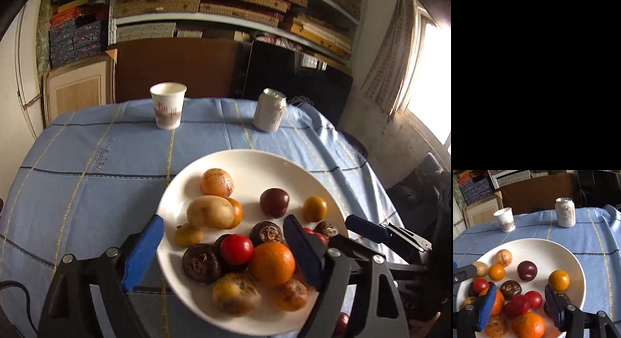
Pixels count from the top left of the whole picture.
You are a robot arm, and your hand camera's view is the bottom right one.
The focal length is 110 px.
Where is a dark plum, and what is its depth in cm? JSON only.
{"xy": [527, 270], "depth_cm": 19.9}
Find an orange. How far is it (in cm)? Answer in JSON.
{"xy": [528, 326], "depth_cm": 11.9}
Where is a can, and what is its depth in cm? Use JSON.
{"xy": [566, 212], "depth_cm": 29.5}
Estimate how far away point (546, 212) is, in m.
0.440
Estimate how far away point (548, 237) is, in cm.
32.2
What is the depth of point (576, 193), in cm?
84.2
